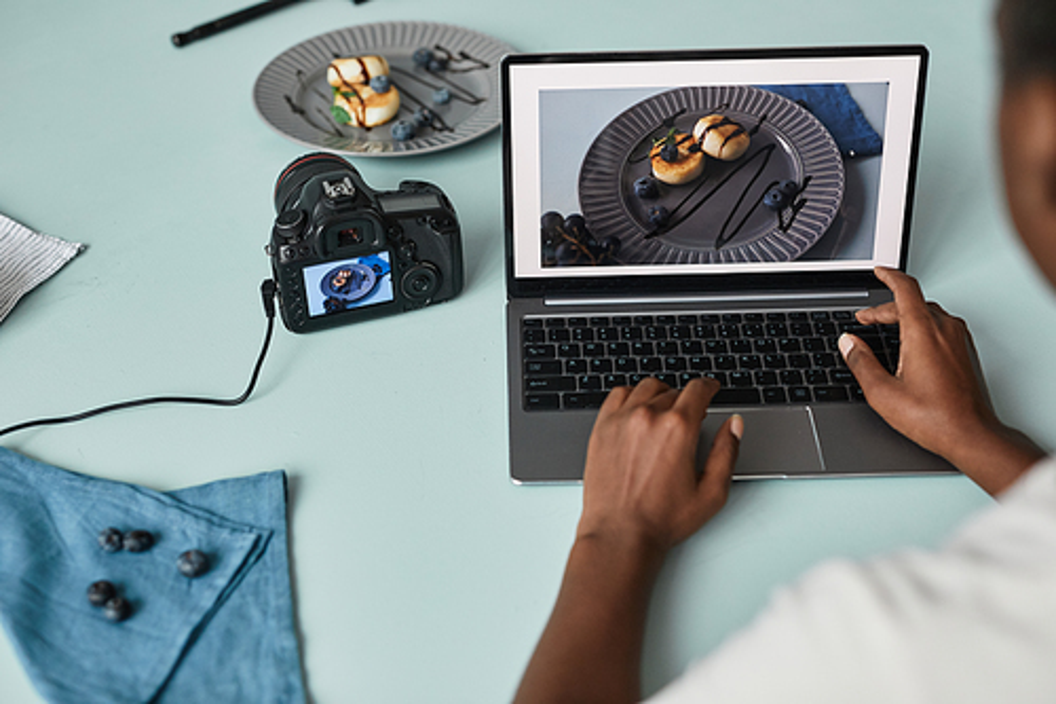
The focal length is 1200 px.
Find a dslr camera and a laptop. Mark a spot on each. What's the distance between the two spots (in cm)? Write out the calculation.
Dslr camera: at (357, 246), depth ≈ 90.6 cm
Laptop: at (706, 246), depth ≈ 93.4 cm
Offset across the image ≈ 26.7 cm
Depth offset = 93.4 - 90.6 = 2.8 cm
Straight-line distance = √(offset across the image² + depth offset²) = √(26.7² + 2.8²) = 26.8 cm
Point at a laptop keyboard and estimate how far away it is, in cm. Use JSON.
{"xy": [695, 354], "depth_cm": 89.1}
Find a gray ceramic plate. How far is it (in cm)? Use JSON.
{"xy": [417, 85], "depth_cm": 119.1}
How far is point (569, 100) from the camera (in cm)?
89.3
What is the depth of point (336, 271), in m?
0.91
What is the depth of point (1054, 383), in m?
0.88
